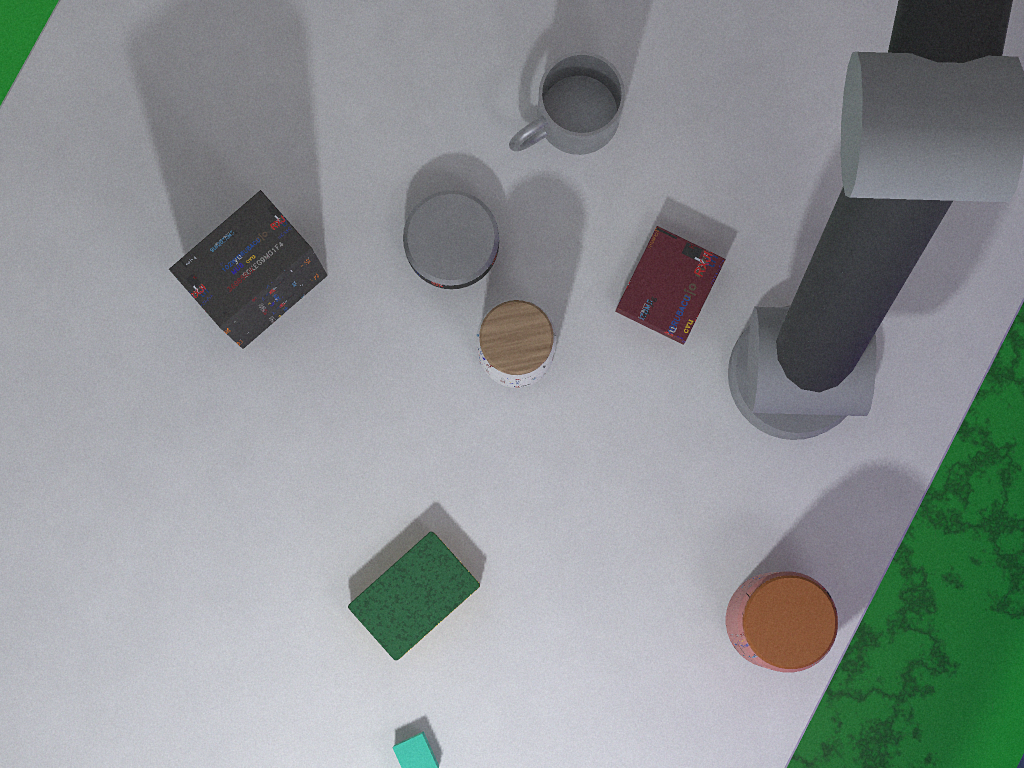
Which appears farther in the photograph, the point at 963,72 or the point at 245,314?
the point at 245,314

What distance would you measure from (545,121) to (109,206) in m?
0.402

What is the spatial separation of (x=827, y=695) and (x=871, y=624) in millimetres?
102

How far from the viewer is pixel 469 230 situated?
79.09 inches

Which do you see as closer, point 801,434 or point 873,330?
point 873,330

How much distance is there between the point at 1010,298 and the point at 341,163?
0.613 metres

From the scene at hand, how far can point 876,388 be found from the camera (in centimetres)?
203.2

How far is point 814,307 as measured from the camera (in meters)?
1.691

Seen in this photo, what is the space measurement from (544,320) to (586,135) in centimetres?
17.0

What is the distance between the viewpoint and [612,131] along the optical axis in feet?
6.604

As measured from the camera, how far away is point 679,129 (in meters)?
2.053

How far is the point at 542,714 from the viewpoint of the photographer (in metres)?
2.005

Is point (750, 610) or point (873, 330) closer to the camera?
point (873, 330)

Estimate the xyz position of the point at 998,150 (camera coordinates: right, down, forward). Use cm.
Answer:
(28.7, -13.8, 134.3)

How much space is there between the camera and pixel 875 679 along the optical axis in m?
2.764

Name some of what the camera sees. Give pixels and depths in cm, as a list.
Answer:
- box (250, 270): 187.6 cm

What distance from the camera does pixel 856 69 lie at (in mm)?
1368

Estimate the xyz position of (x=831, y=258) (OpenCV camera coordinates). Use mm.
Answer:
(223, -88, 1589)
